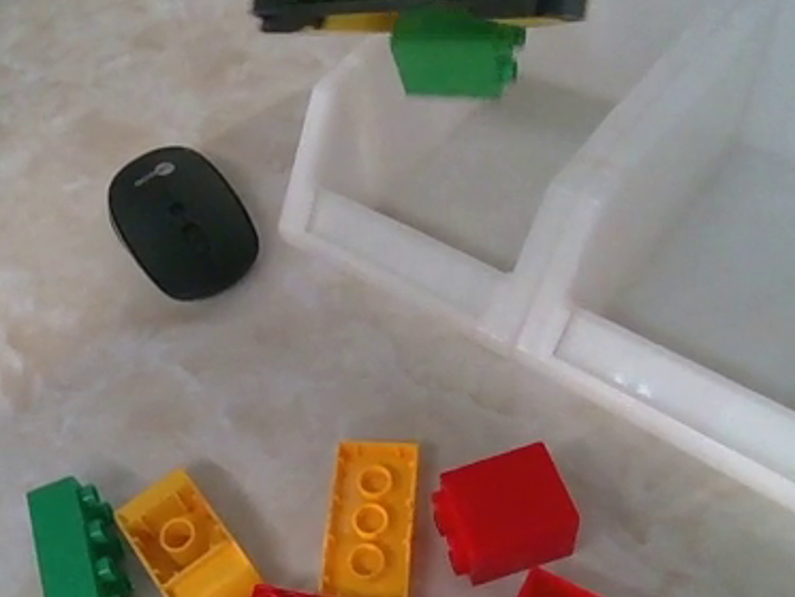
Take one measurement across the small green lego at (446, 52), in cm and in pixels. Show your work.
True size ≈ 3.8 cm
Edge pixels: (391, 50), (513, 55)
Size in the image = √((513 - 391)² + (55 - 50)²) = 122 px
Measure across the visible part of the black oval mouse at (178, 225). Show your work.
True size ≈ 5.7 cm
Edge pixels: (134, 259), (230, 187)
Size in the image = √((230 - 134)² + (259 - 187)²) = 120 px
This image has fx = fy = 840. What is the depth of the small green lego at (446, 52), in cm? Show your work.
Distance from the camera = focal length · true size / size in the image = 840 · 3.8 / 122 = 26.2 cm
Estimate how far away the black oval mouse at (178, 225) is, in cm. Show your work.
Distance from the camera = focal length · true size / size in the image = 840 · 5.7 / 120 = 39.9 cm
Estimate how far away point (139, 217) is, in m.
0.40
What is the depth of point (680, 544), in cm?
29.6
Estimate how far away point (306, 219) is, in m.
0.36
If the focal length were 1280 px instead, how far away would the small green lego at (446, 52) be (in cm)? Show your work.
Distance from the camera = focal length · true size / size in the image = 1280 · 3.8 / 122 = 39.9 cm
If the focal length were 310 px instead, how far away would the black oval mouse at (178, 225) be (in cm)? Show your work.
Distance from the camera = focal length · true size / size in the image = 310 · 5.7 / 120 = 14.7 cm
